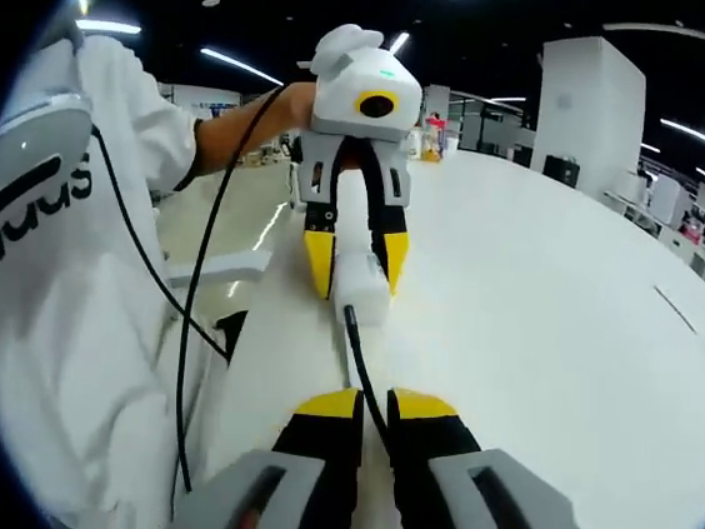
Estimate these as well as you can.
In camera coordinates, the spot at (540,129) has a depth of 247.0 centimeters.
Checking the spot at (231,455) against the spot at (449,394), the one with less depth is the spot at (231,455).
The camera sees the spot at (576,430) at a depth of 9.1 centimeters.
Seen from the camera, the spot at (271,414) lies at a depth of 12.2 centimeters.
